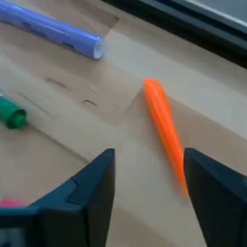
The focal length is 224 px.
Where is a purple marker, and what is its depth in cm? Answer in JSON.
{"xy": [45, 27], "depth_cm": 18.7}
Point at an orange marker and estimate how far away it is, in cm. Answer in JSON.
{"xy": [163, 134], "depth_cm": 16.3}
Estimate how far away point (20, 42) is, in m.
0.204
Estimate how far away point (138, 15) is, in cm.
20.4
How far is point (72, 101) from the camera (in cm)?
18.1
